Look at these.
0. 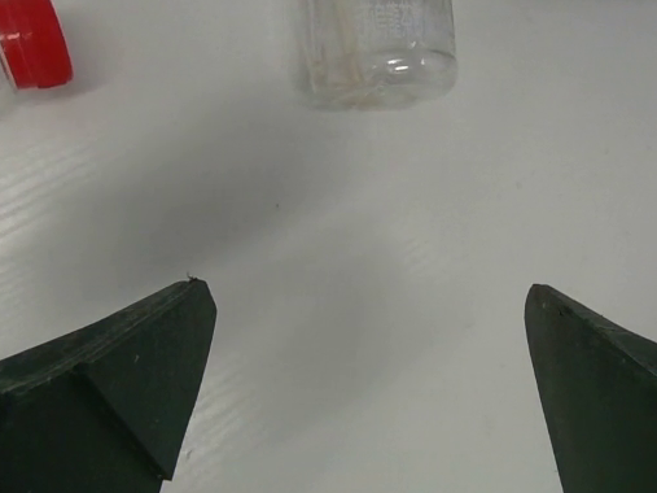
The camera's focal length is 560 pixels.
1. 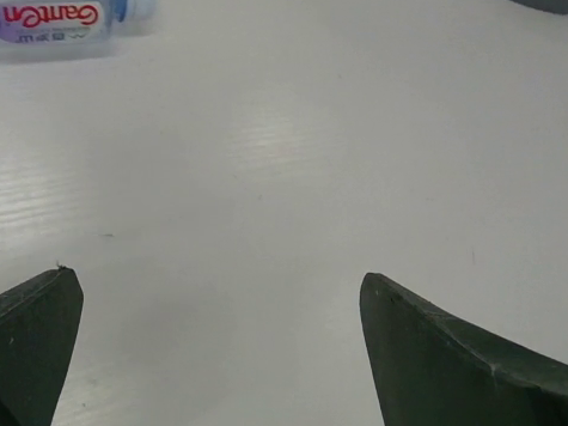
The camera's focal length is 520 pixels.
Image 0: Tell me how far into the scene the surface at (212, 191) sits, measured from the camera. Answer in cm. 25.6
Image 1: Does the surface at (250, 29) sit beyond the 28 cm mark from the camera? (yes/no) yes
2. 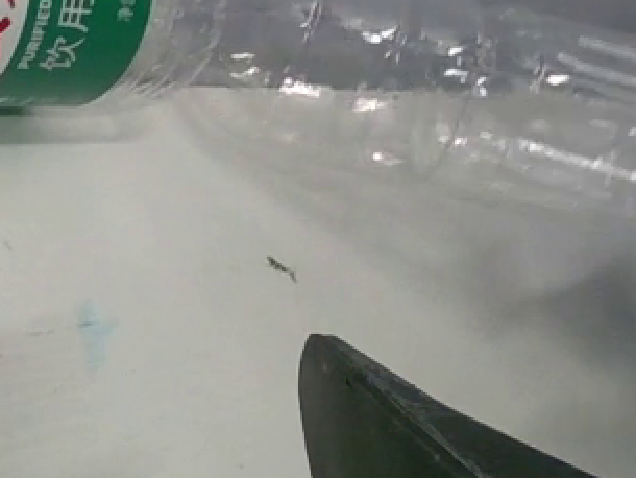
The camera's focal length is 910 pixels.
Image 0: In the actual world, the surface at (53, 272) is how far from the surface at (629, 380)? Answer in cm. 21.7
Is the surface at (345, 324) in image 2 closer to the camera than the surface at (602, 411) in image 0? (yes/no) no
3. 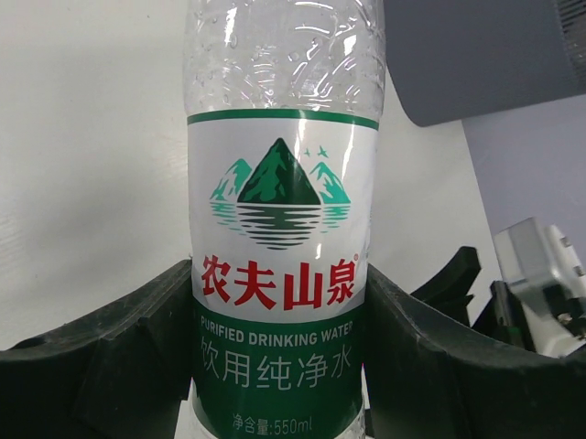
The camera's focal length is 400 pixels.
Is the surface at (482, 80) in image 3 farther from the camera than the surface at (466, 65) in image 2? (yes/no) yes
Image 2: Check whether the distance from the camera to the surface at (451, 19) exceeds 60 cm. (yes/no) no
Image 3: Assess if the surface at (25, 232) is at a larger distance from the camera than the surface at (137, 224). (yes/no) no
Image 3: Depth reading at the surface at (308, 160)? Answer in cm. 9.9
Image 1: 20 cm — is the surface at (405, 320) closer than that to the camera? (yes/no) yes
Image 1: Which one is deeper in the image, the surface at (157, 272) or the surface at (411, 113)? surface at (411, 113)
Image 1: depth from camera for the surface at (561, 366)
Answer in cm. 8.6
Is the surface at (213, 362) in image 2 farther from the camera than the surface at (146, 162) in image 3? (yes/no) no
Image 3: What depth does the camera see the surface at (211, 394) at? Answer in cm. 11.2
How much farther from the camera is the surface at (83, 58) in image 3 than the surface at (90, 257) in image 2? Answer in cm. 4.3
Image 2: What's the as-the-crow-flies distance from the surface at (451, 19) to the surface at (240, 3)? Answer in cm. 9.8
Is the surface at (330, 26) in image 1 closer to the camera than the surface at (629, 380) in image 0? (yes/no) no
